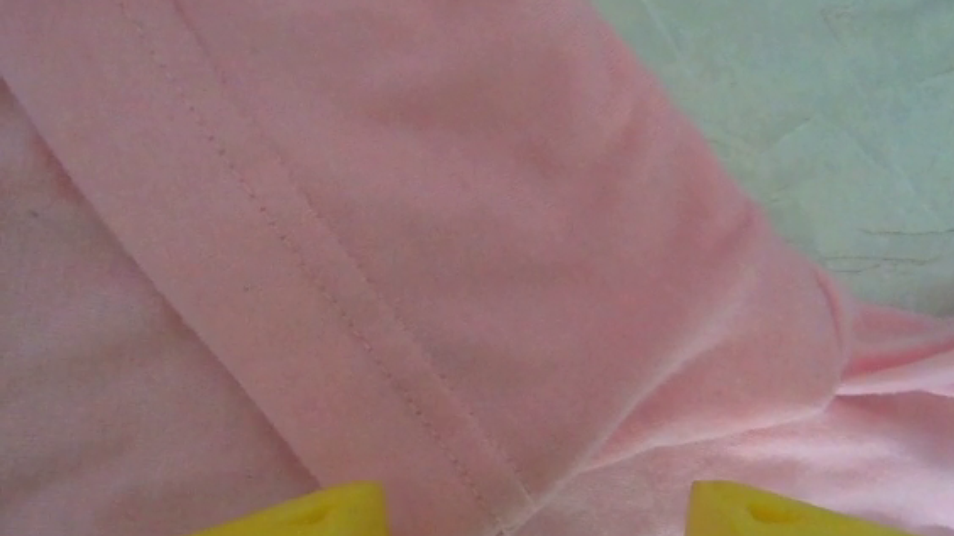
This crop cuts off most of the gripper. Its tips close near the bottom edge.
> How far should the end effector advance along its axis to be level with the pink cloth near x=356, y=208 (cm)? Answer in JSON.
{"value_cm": 3.0}
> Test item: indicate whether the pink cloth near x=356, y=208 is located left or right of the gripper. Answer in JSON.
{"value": "left"}
